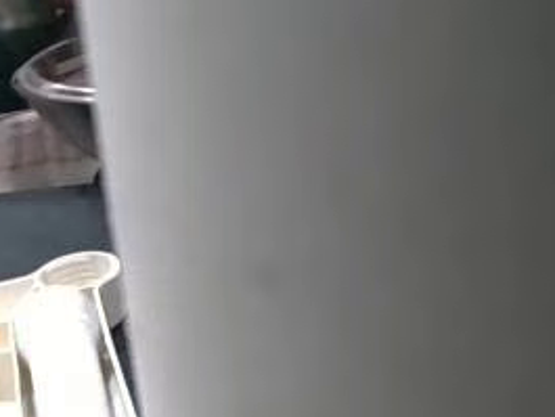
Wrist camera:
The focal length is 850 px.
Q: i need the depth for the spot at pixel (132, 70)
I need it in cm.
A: 4.9 centimeters
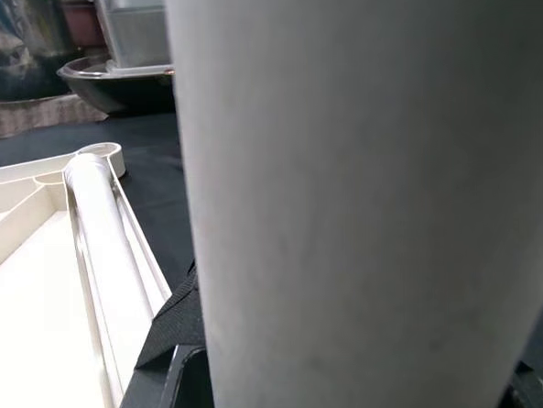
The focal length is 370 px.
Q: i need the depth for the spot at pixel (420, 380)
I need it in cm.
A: 5.6 centimeters
